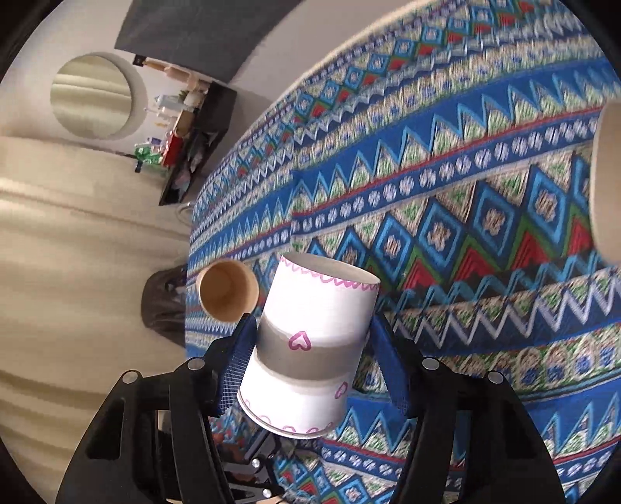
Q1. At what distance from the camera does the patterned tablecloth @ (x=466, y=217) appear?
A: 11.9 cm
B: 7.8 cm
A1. A

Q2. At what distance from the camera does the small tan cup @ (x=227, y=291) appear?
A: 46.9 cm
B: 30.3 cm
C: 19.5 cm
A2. B

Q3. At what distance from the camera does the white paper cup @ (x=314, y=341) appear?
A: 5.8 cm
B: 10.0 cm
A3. B

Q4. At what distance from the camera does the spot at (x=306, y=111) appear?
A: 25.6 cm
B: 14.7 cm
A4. A

